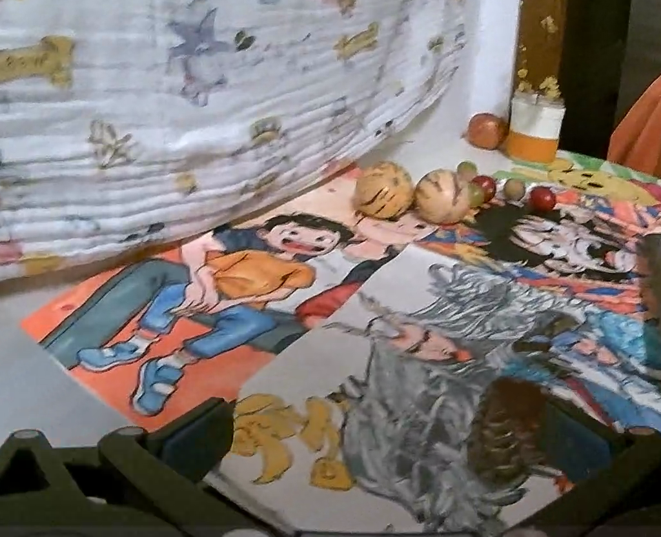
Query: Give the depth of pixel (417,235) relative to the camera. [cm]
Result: 40.9 cm from the camera.
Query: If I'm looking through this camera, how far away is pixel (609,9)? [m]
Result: 0.733 m or so.
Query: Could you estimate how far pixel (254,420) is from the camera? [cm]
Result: I'd estimate 20.3 cm.
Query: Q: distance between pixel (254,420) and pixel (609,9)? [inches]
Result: They're about 38.6 in apart.
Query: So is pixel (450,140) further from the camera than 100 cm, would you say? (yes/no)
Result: No.
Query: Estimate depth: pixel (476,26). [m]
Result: That's 0.705 m.
